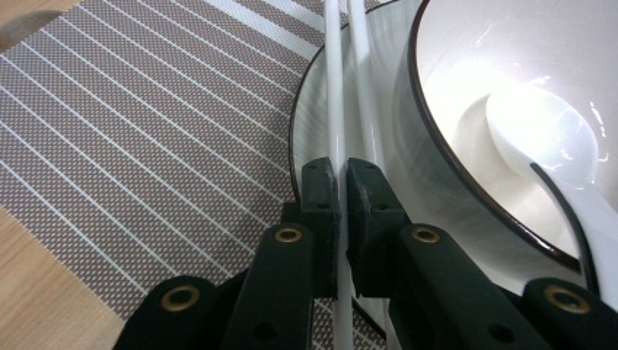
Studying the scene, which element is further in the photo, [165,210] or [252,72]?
[252,72]

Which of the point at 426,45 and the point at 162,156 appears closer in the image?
the point at 426,45

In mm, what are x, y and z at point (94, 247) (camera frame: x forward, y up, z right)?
(134, -30, -92)

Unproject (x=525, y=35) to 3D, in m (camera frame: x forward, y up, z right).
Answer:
(0.119, 0.053, 0.082)

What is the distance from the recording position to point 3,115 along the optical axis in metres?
0.160

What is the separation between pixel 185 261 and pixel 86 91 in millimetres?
110

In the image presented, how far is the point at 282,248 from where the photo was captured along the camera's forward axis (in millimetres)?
70

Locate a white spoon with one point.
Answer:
(540,130)

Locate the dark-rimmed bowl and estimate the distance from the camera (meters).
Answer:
(465, 95), 0.110 meters

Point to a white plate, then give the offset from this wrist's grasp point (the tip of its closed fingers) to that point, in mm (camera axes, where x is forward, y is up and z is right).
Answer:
[314, 117], offset (4, 29, -8)

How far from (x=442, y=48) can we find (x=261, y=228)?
9.9 centimetres

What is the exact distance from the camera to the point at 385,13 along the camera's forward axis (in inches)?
6.04

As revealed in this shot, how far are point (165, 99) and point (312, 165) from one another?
104 millimetres

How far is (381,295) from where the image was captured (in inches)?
3.22

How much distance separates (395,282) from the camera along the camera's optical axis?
0.078 m

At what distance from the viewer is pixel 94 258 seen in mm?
132

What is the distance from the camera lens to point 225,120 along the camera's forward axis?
0.161 meters

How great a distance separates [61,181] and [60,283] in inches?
1.85

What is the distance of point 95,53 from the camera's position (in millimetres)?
178
